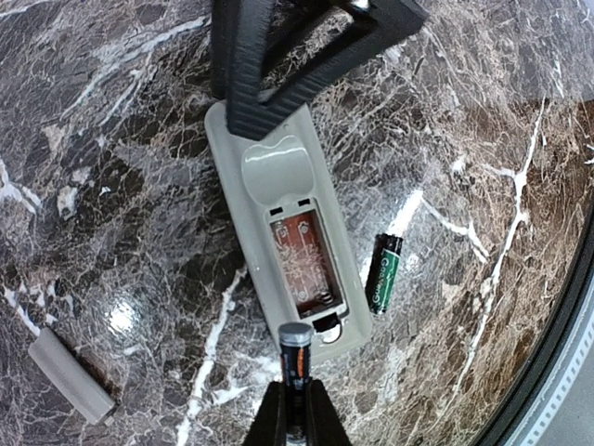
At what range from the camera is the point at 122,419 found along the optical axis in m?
0.139

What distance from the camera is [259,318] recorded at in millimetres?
155

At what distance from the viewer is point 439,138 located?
17.6cm

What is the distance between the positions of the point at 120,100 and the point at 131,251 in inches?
3.02

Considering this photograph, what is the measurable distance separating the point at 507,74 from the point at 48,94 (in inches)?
12.38

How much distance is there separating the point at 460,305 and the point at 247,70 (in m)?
0.183

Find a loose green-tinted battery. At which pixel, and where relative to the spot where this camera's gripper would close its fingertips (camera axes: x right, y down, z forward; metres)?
(383, 272), offset (0.047, -0.029, 0.068)

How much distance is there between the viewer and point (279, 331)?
89 millimetres

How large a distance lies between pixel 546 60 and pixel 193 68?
31.2cm

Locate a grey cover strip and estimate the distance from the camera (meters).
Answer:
(70, 376), 0.127 meters

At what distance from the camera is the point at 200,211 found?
0.487 feet

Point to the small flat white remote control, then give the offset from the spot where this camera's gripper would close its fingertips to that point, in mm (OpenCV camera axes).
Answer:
(278, 172), offset (-7, -76, 42)

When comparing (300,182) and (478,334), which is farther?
(478,334)

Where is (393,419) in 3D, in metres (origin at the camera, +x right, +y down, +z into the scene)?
(0.068, 0.127, 0.173)

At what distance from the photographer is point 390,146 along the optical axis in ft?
0.554

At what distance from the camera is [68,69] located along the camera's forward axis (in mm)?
131

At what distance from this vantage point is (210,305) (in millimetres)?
150

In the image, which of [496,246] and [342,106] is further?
[496,246]

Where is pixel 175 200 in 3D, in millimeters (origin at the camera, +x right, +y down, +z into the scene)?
(-54, -12, 146)

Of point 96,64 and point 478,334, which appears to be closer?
point 96,64
